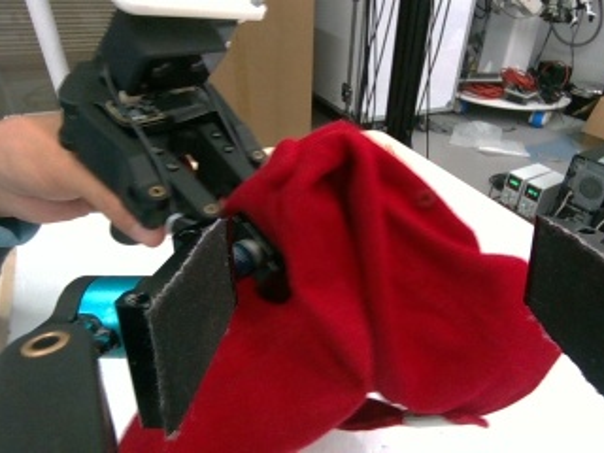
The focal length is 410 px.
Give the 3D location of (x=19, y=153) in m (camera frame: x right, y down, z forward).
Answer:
(-0.130, -0.034, 0.200)

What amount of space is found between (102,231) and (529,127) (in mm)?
2804

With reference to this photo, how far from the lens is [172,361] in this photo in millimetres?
77

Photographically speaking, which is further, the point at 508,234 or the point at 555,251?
the point at 508,234

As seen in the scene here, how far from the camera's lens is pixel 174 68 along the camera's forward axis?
0.191 meters

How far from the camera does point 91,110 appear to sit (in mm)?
184

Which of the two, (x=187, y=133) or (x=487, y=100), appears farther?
(x=487, y=100)

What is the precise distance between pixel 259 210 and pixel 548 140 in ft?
9.146

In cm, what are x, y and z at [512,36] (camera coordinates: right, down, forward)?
(142.8, -129.0, 265.1)

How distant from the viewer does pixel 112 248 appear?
1.498 feet

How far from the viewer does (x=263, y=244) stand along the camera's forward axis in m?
0.171

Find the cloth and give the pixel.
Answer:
(382, 274)

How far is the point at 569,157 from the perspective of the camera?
7.295 feet

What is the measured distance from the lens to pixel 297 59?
1.973 metres

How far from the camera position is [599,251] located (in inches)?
2.88

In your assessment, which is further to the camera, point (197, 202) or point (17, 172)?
point (17, 172)

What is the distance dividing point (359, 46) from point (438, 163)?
735mm

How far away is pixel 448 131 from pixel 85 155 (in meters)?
2.608
